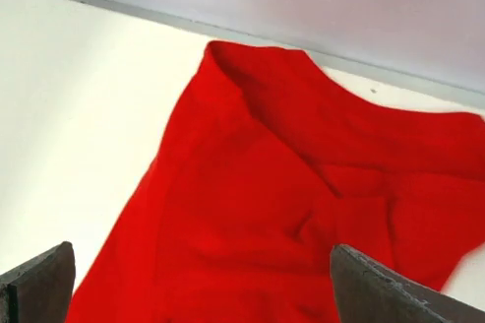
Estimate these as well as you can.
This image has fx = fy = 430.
Question: What's the lateral misalignment of the red cloth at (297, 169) relative to the jaws, in centimeters? Roughly is fine.
Answer: Right by 8 cm

Question: If we only count the gripper's forward direction, how far is the red cloth from the fingertips, in centimeters? Roughly is fine.
Answer: 17 cm

